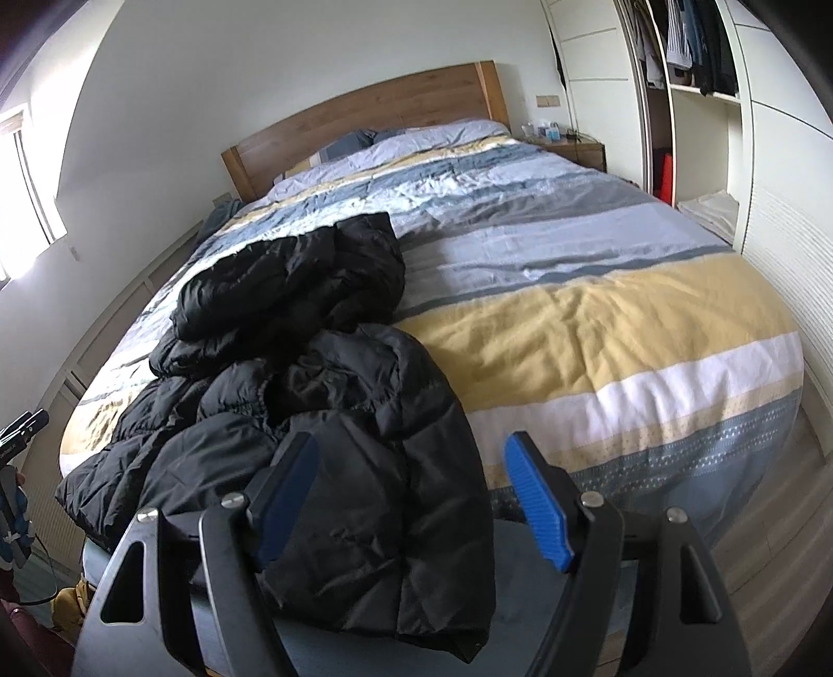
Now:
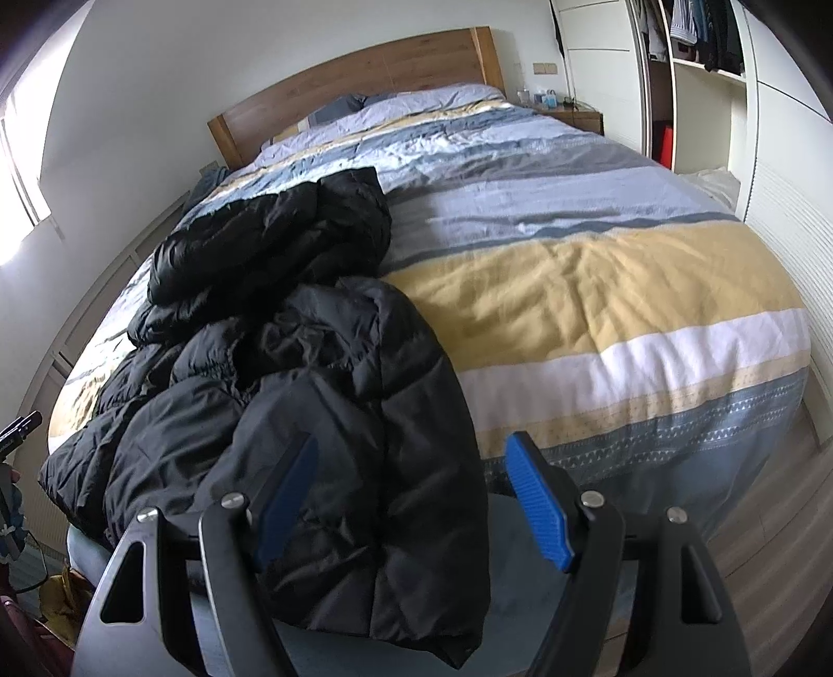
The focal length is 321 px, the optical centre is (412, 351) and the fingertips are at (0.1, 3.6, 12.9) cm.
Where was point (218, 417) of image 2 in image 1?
[253, 451]
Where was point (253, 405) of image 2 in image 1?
[286, 442]
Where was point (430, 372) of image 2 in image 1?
[445, 415]
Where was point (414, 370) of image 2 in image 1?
[431, 413]
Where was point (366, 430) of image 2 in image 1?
[392, 466]
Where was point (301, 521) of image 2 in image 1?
[339, 539]
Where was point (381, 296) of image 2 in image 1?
[400, 345]
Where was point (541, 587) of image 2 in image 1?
[541, 598]
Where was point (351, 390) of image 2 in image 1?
[376, 430]
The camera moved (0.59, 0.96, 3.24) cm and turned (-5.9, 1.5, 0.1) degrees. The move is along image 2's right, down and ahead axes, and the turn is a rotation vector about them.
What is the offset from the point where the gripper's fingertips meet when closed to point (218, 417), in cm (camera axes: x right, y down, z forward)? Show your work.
Same point in image 1: (253, 451)
Lens distortion: too large to triangulate
Depth by eye ≈ 19.6 cm
Right of the camera ≈ -13.9 cm
Down from the camera ≈ 4.7 cm
Offset = (right, down, depth) - fingertips = (-13.9, 4.7, 19.6) - (0.1, 3.6, 12.9) = (-14.0, 1.1, 6.7) cm
Between the fingers? no
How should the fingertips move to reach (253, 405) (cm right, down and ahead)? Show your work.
Same point in image 1: (286, 442)
Lens distortion: too large to triangulate
Depth by eye ≈ 19.3 cm
Right of the camera ≈ -10.6 cm
Down from the camera ≈ 3.7 cm
Offset = (right, down, depth) - fingertips = (-10.6, 3.7, 19.3) - (0.1, 3.6, 12.9) = (-10.7, 0.1, 6.4) cm
Between the fingers? no
